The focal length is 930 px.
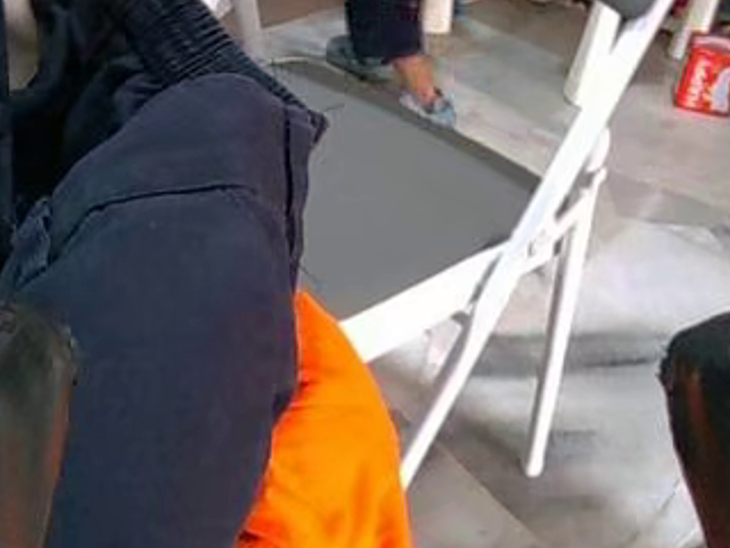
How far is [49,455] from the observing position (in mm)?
96

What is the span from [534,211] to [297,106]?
47.9 centimetres

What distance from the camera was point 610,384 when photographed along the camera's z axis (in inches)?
48.66

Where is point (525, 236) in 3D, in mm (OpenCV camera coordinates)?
(126, -28, 737)

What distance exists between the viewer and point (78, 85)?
0.277 metres

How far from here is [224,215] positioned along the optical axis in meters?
0.226

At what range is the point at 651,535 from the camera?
3.418 ft

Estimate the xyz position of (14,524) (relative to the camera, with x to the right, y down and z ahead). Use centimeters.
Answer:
(-3.3, 2.3, 8.4)

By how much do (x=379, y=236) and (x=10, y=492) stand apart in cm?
65.2

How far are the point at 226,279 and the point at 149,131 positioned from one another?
4.6 centimetres

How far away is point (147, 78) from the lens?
277 mm

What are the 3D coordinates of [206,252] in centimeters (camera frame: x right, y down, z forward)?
(-3.7, -0.5, 21.7)

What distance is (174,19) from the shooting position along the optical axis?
27.9 centimetres

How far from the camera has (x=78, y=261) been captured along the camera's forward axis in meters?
0.203

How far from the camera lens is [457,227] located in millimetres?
757

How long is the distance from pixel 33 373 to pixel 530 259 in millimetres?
703
